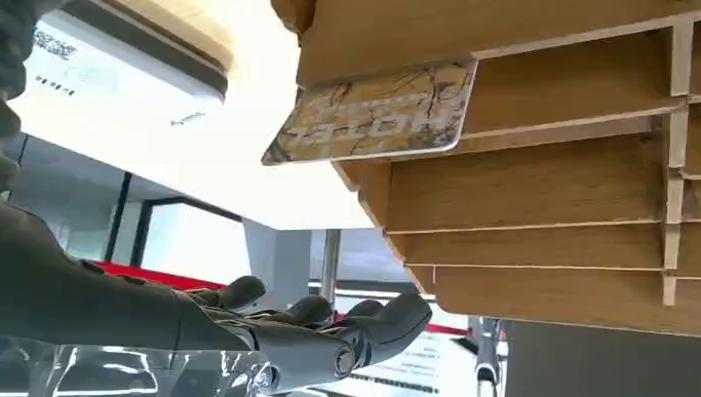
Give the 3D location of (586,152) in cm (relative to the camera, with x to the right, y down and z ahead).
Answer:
(8.7, -1.7, 17.0)

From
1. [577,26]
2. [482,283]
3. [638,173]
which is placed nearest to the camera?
[577,26]

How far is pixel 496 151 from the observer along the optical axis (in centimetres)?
18.7

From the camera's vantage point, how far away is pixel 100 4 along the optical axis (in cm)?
23.0

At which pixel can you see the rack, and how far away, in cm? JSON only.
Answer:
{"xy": [551, 186], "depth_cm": 17.2}

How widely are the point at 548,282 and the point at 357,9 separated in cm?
14.9

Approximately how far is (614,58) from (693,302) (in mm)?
114

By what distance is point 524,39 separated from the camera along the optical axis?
113 mm

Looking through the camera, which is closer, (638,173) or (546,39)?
(546,39)

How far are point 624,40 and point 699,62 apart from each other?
2.0cm

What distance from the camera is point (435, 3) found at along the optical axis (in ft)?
0.42

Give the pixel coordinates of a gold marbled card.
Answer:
(376, 114)

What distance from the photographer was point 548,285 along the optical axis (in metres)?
0.21

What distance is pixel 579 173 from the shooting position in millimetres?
169

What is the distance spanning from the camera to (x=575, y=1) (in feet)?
0.36

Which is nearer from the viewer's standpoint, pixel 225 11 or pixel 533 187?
pixel 533 187

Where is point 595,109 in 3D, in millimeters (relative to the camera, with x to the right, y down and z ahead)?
(68, -25, 127)

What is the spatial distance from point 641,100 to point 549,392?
220mm

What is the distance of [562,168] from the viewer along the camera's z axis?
172 millimetres
